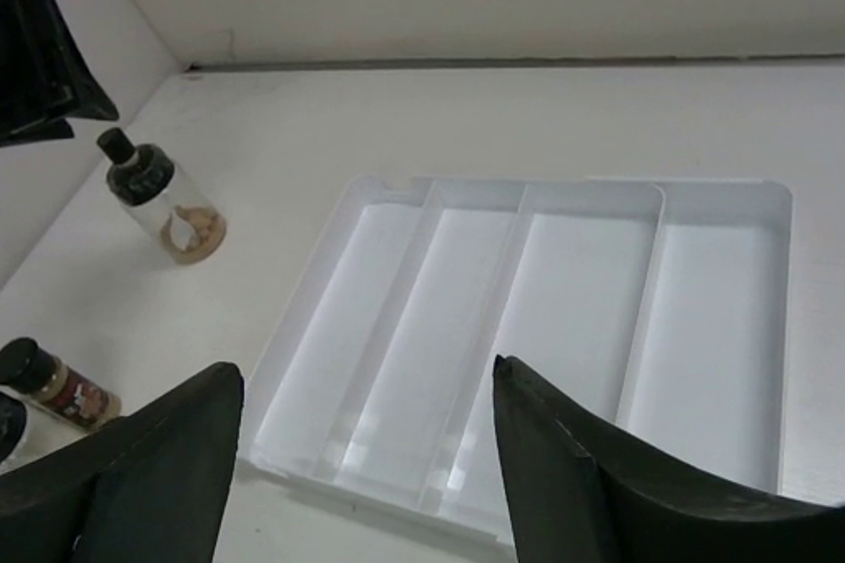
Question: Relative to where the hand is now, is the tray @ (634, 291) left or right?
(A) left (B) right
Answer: B

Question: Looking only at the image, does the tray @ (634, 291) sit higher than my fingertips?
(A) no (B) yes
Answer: B

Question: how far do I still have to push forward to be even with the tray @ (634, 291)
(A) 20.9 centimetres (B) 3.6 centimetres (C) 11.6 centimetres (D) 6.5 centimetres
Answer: A

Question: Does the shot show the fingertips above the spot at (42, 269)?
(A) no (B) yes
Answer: A

